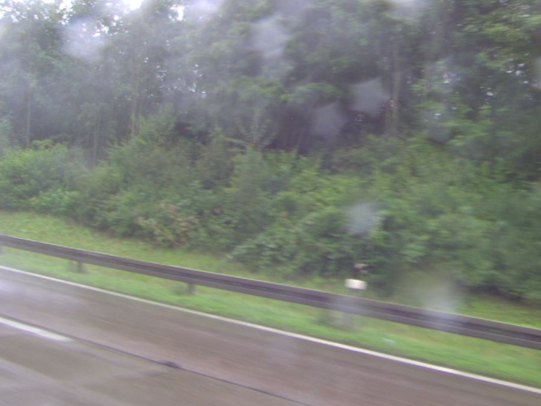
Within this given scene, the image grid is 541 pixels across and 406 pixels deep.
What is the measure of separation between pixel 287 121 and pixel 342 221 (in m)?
9.53

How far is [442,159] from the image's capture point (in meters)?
18.0

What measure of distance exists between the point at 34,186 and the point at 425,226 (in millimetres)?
18477

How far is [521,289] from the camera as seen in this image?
44.3 feet

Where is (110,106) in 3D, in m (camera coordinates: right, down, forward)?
(-11.47, -6.70, 44.44)

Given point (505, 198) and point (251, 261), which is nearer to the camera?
point (505, 198)

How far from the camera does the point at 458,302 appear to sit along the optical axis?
1396cm

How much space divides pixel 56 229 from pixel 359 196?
12714 mm

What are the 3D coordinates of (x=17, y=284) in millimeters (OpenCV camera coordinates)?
(-5009, 1562, 12018)

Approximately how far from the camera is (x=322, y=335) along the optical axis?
1043 centimetres

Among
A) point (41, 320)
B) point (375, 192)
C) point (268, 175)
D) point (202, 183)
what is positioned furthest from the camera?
point (202, 183)

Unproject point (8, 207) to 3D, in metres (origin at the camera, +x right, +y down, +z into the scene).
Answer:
(-11.83, 0.22, 27.72)

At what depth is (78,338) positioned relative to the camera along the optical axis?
772cm

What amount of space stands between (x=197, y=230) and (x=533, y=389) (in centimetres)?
1405

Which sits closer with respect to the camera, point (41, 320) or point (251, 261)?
point (41, 320)

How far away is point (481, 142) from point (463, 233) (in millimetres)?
7027

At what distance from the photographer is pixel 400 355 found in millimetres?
9496

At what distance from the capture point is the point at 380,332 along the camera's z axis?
11.3 meters

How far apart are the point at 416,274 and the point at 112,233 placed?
12540 mm

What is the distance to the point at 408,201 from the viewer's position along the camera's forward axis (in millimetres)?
16149

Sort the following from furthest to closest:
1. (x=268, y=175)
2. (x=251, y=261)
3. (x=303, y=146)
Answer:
(x=303, y=146), (x=268, y=175), (x=251, y=261)

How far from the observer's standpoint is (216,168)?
2225 cm
